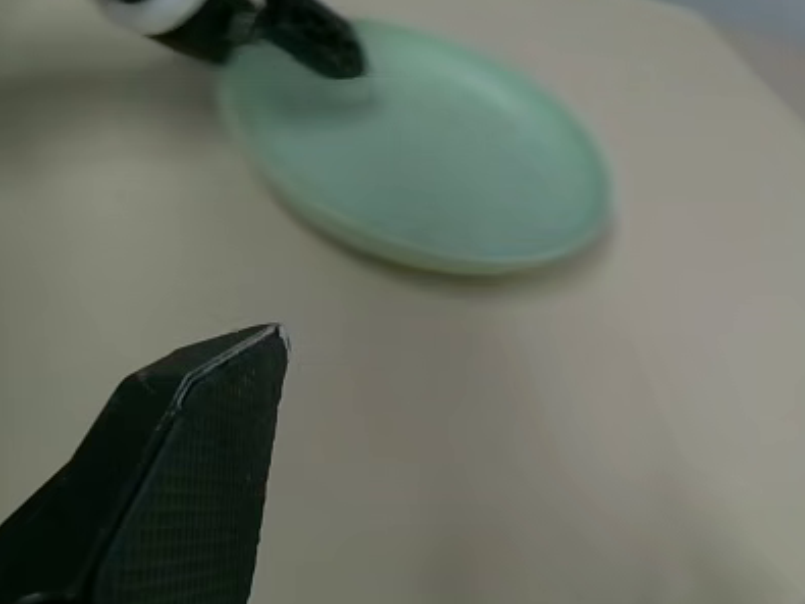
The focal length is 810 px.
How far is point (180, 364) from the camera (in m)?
0.080
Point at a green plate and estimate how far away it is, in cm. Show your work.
Position in the image: (439, 162)
Opposite edges: (222, 73), (605, 226)
Span in the image = sqrt((605 - 222)^2 + (226 - 73)^2) = 412 px
True span: about 19.8 cm
Distance from the camera = focal length * true span / span in the image = 810 * 19.8 / 412 = 38.9 cm
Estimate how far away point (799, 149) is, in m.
0.608
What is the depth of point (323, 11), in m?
0.365
